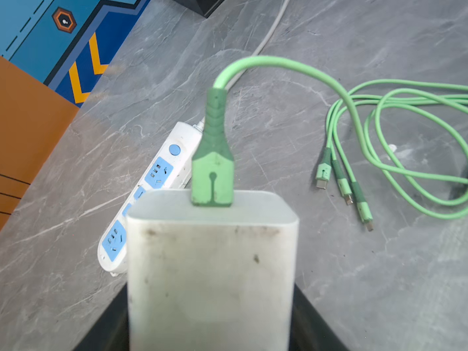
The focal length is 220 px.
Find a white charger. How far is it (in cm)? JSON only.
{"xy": [209, 271], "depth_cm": 6.4}
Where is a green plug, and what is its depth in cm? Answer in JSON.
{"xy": [212, 177], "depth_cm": 7.6}
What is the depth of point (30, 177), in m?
0.514
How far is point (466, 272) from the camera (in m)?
0.144
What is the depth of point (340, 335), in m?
0.064
